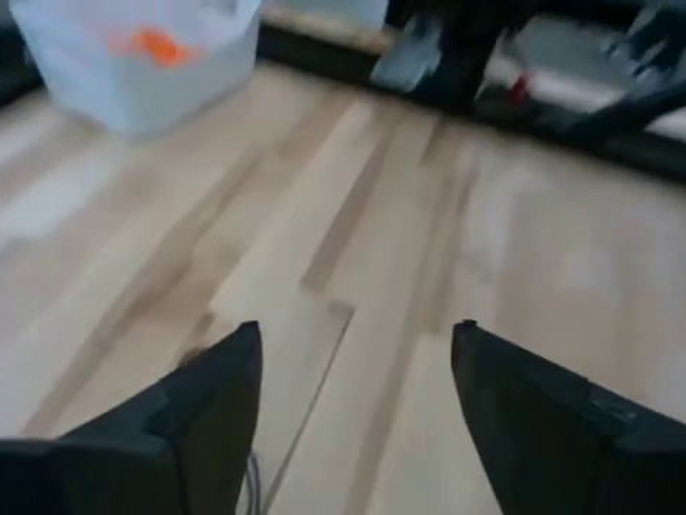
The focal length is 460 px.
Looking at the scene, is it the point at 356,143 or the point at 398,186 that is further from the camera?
the point at 356,143

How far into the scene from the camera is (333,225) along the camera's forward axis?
14.16 inches

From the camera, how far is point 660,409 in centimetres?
29.0

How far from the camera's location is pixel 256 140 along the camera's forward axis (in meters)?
0.422

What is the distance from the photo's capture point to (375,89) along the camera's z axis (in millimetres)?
506

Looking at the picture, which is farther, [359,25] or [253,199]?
[359,25]

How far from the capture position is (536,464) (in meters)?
0.074

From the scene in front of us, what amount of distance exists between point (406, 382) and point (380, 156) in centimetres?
22.8

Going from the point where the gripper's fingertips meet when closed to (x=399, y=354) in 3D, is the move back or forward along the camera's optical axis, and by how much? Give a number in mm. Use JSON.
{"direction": "forward", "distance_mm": 179}

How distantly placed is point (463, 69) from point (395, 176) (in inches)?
5.98

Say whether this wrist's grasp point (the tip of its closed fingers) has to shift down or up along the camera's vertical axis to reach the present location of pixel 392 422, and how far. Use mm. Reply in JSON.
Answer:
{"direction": "down", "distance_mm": 72}

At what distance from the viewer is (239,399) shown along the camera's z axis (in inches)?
3.31

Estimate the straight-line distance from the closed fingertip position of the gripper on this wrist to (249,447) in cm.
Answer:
3.4

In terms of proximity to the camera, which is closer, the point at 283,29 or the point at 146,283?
the point at 146,283

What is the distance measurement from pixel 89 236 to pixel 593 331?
357 mm

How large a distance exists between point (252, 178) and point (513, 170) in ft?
0.806

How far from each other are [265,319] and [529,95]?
0.394 m

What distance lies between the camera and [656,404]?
292 mm

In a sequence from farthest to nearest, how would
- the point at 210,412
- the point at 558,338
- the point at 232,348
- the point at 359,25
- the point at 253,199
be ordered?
the point at 359,25
the point at 253,199
the point at 558,338
the point at 232,348
the point at 210,412

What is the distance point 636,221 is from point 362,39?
36.6 cm

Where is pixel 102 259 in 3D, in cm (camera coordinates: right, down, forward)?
(-16.3, 0.1, 30.3)

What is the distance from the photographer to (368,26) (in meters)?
0.616

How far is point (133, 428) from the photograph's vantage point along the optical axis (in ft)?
0.193

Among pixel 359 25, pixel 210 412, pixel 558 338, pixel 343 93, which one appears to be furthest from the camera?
pixel 359 25

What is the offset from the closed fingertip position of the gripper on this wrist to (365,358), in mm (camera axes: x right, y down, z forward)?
(9, 41, 173)

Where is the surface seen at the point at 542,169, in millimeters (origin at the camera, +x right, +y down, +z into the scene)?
(191, -84, 455)

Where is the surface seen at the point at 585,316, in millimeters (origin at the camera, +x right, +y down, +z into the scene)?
(169, 42, 332)
